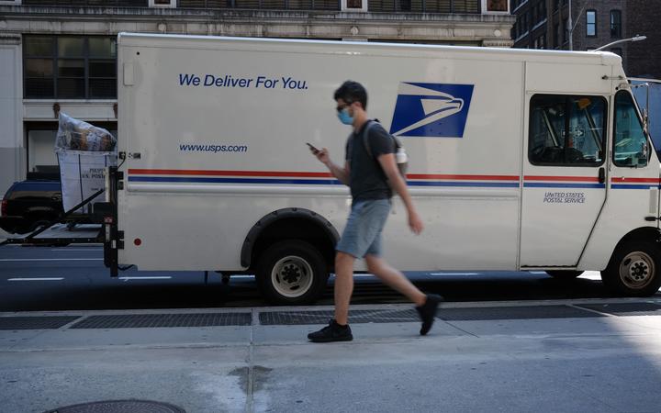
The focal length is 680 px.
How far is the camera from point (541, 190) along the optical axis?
8.44 meters

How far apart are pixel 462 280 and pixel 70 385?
746 centimetres

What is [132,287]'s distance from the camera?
33.3ft

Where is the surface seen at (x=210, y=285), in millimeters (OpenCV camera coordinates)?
(-1797, 1191, 10219)

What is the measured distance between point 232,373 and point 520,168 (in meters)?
5.05

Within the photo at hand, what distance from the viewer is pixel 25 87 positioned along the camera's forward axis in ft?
93.7

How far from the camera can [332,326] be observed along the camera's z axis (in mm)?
5613

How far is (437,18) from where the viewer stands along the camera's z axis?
30266 millimetres

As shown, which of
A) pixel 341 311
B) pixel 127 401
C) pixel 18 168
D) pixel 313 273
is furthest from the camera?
pixel 18 168

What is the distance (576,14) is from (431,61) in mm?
58150

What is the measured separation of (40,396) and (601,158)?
7.03 meters

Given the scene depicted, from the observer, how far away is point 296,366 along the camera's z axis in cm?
488

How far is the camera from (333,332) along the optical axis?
5.59m

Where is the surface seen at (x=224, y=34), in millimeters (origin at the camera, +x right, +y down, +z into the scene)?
(-4500, -7305, 28906)

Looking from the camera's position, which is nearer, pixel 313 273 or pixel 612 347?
pixel 612 347

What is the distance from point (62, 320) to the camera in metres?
7.03

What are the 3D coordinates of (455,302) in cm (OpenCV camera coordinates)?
(157, 120, 851)

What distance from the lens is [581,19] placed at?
201 ft

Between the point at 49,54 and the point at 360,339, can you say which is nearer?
the point at 360,339

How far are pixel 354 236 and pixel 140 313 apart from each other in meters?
3.40

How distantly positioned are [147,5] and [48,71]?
5.02m

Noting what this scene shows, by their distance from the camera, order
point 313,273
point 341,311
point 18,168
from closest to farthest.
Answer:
1. point 341,311
2. point 313,273
3. point 18,168

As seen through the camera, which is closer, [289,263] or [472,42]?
[289,263]
